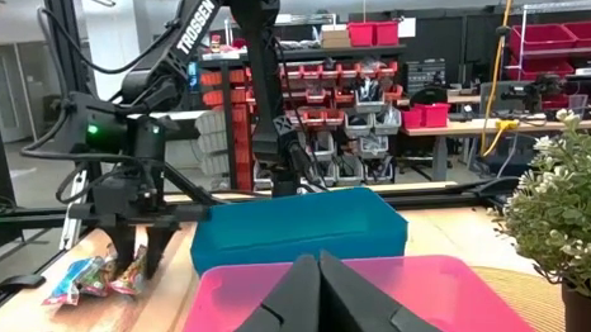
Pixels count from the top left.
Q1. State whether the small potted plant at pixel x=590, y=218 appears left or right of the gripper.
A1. right

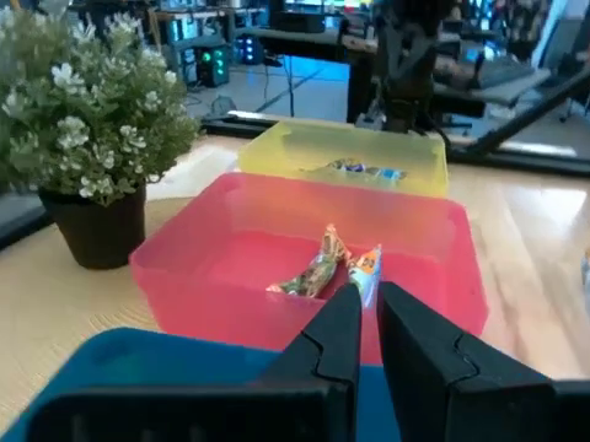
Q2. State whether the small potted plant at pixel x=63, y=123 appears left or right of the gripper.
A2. left

